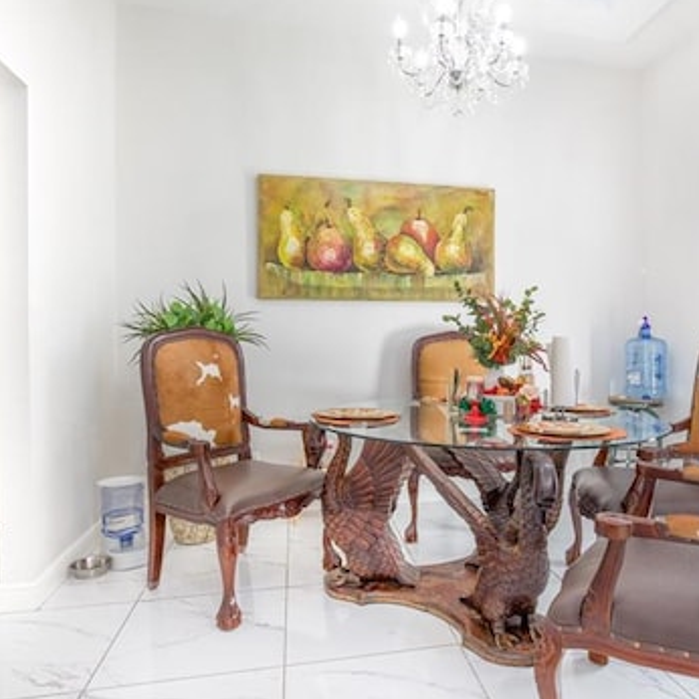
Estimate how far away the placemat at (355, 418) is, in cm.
224.6
